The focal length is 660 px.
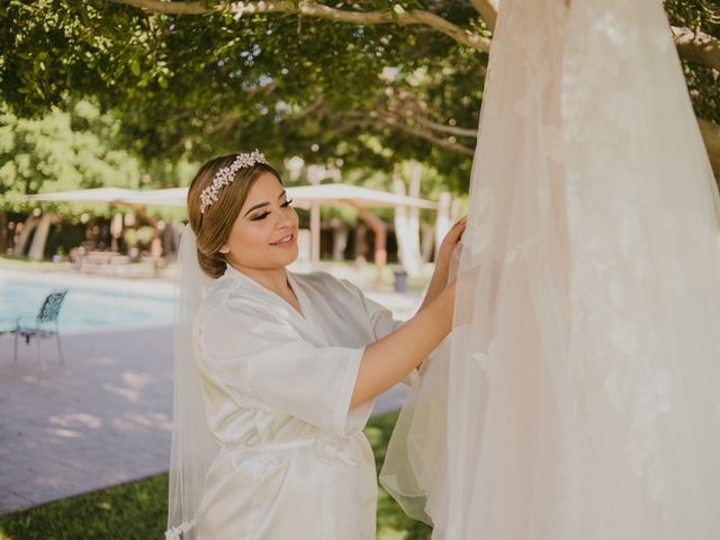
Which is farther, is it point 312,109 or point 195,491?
point 312,109

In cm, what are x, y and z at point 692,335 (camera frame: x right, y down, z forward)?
(72, 14, 144)

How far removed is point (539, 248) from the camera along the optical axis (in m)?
1.47

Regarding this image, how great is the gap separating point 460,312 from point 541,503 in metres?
0.46

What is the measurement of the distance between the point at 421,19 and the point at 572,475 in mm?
2633

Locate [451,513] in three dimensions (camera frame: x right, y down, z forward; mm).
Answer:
(212, 563, 1535)

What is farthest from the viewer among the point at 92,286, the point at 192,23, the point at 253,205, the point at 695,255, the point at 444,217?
the point at 444,217

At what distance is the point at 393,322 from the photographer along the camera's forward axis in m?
2.58

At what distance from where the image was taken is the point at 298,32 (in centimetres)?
364

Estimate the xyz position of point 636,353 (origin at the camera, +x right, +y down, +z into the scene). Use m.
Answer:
(0.58, 0.18, 1.39)

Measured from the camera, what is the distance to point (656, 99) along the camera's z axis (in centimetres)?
140

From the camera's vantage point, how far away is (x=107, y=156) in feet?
34.7

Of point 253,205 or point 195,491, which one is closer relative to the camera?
point 253,205

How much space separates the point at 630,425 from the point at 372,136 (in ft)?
19.0

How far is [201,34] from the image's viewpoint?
3703 millimetres

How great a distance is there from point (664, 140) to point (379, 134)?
5567mm

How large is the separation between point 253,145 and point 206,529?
4.50 meters

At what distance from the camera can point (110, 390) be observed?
8281 millimetres

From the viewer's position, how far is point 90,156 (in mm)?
9555

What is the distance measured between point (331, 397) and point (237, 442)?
0.51 metres

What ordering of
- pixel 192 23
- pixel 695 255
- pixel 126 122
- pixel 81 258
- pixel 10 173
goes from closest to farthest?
pixel 695 255 → pixel 192 23 → pixel 126 122 → pixel 10 173 → pixel 81 258

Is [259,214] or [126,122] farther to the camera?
[126,122]

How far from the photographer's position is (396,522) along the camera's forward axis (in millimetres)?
4641
